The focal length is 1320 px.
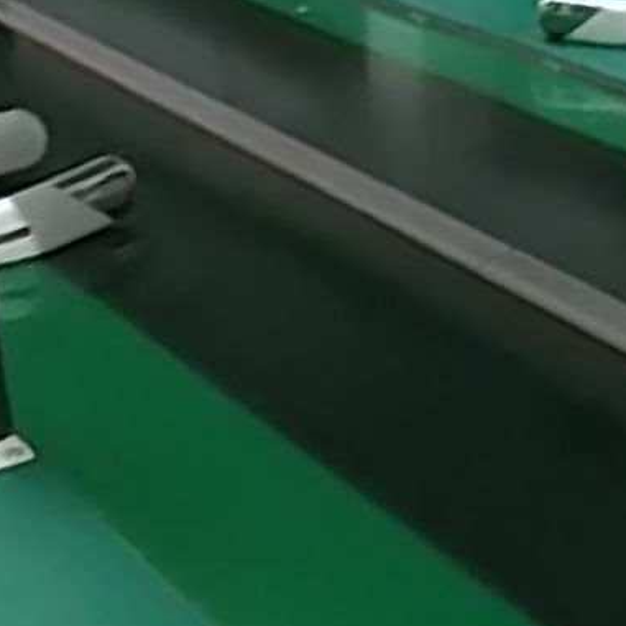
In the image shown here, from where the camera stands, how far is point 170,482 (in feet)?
2.534

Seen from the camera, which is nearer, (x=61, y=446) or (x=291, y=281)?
(x=61, y=446)

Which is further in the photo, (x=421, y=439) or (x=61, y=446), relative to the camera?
(x=421, y=439)

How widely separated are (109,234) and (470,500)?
123.9cm

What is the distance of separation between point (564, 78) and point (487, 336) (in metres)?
0.593

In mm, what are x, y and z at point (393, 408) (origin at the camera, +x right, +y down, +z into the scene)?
(135, 160, 2212)

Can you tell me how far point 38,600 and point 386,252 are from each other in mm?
1432

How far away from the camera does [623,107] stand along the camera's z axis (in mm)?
1604

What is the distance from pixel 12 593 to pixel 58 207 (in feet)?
1.542

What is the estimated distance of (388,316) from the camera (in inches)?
84.84

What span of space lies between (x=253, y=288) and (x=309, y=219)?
0.531ft

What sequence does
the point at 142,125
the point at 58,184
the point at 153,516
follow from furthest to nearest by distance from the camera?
the point at 142,125, the point at 58,184, the point at 153,516

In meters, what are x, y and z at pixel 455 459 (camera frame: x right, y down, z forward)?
(0.241, 0.247, 2.212)

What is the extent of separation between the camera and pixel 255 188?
201.3 centimetres

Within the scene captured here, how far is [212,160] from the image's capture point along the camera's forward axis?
1.970 metres

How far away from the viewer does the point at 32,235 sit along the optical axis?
3.568 feet

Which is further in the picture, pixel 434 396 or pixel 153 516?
pixel 434 396

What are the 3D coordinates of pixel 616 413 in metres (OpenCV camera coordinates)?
(0.490, 0.160, 2.085)

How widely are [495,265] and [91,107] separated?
1040 millimetres

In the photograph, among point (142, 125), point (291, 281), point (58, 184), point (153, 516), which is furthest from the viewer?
point (291, 281)

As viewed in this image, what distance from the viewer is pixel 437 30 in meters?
1.713

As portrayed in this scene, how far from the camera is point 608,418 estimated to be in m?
2.097

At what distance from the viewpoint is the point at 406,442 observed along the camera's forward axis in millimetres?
2225
